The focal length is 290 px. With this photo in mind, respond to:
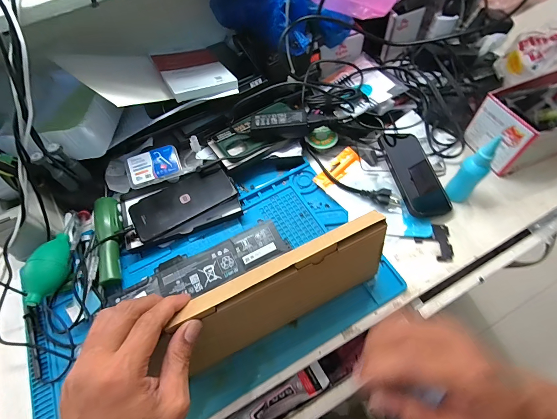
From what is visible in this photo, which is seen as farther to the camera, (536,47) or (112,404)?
(536,47)

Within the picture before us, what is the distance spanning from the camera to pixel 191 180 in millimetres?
477

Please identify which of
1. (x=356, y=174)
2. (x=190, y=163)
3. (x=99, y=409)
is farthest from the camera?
(x=190, y=163)

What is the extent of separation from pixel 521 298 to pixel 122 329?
4.917ft

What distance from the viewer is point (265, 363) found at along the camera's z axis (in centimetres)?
36.5

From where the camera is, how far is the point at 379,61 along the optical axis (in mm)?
566

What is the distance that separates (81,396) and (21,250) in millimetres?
328

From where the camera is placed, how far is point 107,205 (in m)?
0.460

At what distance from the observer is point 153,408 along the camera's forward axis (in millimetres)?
227

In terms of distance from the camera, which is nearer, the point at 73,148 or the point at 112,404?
the point at 112,404

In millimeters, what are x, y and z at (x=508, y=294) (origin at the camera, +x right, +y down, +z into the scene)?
(956, 352, 1225)

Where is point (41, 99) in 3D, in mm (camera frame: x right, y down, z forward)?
(-391, -182, 486)

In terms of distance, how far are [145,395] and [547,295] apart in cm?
147.9

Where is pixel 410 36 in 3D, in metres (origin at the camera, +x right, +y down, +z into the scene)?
(0.282, -0.369, 0.631)

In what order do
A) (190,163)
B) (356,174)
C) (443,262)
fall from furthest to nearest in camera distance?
1. (190,163)
2. (356,174)
3. (443,262)

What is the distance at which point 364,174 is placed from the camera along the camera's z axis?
477 millimetres

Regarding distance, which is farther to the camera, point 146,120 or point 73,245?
point 146,120

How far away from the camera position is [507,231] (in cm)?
43.1

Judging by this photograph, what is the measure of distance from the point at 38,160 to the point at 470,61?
2.525 feet

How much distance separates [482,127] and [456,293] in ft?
0.875

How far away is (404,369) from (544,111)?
19.98 inches

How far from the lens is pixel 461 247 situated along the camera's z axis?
421mm

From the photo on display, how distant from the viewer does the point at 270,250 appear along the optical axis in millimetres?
432
